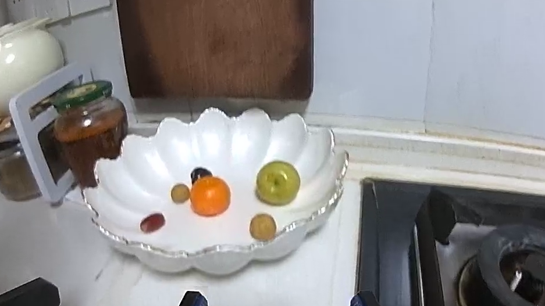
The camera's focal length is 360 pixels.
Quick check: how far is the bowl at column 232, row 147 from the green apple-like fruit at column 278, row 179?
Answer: 132 mm.
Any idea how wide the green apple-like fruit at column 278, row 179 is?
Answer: 47 mm.
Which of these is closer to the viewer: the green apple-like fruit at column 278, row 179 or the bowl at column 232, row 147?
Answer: The green apple-like fruit.
